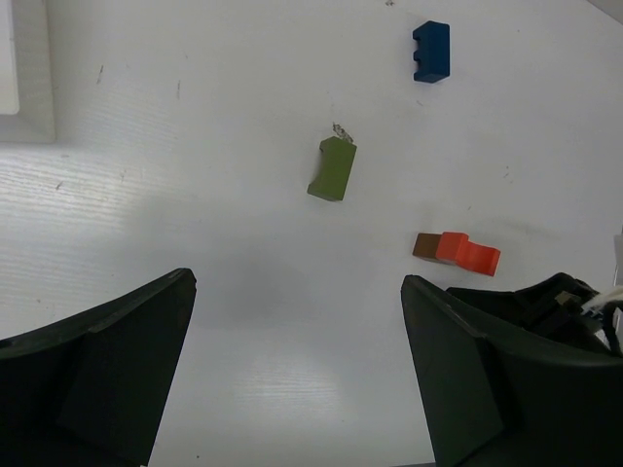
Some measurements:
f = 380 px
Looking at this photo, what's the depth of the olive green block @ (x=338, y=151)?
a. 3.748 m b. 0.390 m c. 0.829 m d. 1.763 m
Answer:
b.
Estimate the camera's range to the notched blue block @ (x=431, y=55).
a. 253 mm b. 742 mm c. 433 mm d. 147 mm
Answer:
c.
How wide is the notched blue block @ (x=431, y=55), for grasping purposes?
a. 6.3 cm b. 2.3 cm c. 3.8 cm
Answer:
c.
